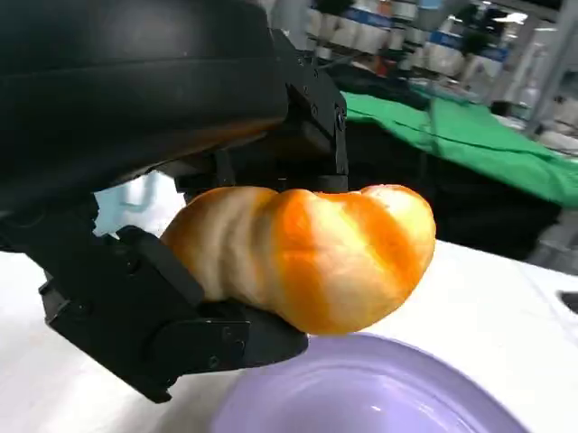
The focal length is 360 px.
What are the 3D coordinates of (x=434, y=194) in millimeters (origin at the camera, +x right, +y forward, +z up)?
(262, 661, 44)

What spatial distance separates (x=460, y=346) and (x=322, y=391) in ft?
0.492

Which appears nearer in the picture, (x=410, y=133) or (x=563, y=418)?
(x=563, y=418)

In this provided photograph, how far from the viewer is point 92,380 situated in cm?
20.6

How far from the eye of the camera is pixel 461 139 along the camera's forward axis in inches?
26.21

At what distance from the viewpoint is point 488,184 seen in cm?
64.9

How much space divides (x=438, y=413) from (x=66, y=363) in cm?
23.5

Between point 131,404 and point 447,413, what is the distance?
0.196 m

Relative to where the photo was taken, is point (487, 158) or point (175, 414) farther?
point (487, 158)

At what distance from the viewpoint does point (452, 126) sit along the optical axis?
0.755 metres

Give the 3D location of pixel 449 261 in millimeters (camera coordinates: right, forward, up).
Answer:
(195, 445, -55)

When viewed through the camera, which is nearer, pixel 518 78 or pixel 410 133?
pixel 410 133

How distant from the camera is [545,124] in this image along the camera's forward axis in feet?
3.836

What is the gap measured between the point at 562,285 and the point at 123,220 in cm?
53.3

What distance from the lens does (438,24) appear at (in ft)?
3.327

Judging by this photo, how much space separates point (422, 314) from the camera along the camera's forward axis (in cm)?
33.7

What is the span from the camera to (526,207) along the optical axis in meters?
0.659

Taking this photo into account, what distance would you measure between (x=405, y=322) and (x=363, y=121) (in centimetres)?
42.1

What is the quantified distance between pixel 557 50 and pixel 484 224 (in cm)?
81.5

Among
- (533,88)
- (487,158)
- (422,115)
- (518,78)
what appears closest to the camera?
(487,158)

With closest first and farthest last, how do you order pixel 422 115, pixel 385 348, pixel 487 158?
pixel 385 348, pixel 487 158, pixel 422 115

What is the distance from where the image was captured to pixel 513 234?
68.1 cm

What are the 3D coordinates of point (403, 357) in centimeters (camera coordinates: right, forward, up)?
(7.7, 25.1, -9.9)
